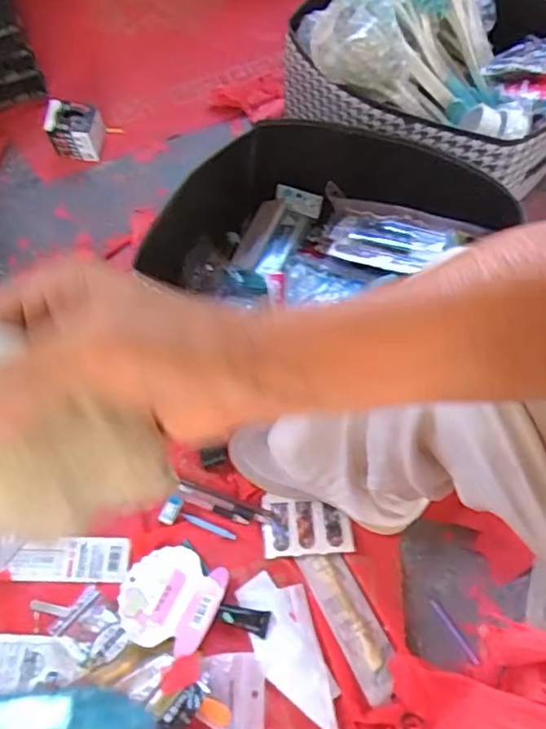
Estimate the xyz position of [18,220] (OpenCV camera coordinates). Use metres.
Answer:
(-0.408, -0.230, 0.932)

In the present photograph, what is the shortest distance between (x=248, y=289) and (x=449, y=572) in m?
0.435

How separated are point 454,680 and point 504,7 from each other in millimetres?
942

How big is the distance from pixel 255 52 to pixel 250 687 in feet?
3.449

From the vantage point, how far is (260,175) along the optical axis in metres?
0.823

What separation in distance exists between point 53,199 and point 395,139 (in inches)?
21.83

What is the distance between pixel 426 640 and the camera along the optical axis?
663 millimetres

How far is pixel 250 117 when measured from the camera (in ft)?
3.367

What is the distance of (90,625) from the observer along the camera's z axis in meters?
0.653

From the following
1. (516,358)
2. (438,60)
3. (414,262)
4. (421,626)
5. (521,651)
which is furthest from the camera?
(438,60)

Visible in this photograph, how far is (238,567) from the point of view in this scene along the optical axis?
27.13 inches

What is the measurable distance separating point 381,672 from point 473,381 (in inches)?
19.51

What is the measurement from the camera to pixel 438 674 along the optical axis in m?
0.629

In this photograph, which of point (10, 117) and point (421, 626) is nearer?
point (421, 626)

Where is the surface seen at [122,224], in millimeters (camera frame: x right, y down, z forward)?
(-242, -225, 938)

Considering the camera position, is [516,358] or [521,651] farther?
[521,651]

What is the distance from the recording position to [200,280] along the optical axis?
791 millimetres

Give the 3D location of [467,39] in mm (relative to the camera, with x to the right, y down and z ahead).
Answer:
(289, -483, 865)

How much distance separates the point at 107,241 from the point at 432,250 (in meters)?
0.492

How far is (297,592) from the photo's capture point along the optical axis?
26.62 inches

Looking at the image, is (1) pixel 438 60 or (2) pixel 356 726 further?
(1) pixel 438 60

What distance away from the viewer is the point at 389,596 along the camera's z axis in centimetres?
67.8

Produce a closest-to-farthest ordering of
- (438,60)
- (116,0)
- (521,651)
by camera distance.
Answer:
1. (521,651)
2. (438,60)
3. (116,0)
